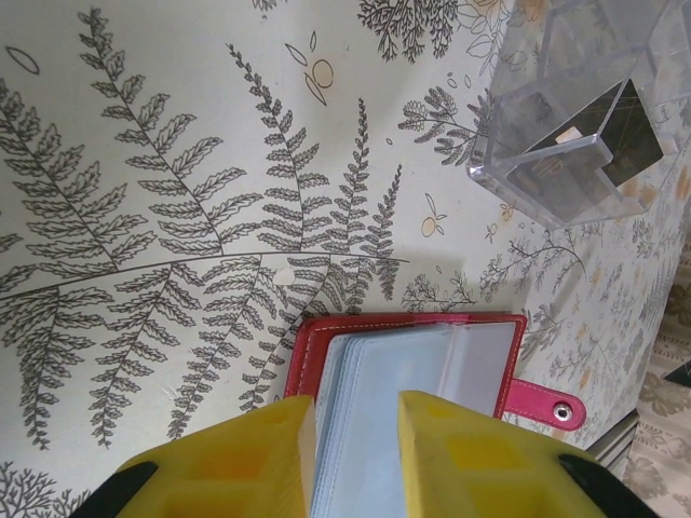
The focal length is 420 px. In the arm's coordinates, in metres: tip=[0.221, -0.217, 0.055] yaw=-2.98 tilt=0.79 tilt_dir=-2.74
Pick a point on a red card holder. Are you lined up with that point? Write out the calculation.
Red card holder: pixel (551, 407)
Going straight down, the gripper lands at: (256, 351)
Error right in the image ~ 0.156 m
Error up in the image ~ -0.082 m
Image right, in the arm's axes = (cos(yaw), sin(yaw)) = (cos(-2.98), sin(-2.98)) = (-0.987, -0.161)
Image up, in the arm's axes = (-sin(yaw), cos(yaw)) = (0.161, -0.987)
Move = error right * image right + error up * image up = 0.156 * (-0.987, -0.161) + (-0.082) * (0.161, -0.987) = (-0.167, 0.056) m
Goal = tip + move = (0.221, -0.217) + (-0.167, 0.056) = (0.054, -0.161) m
Length of the move = sqrt((-0.167)**2 + 0.056**2) = 0.176 m
Lined up (within 0.02 m)? 0.176 >= 0.02, so no
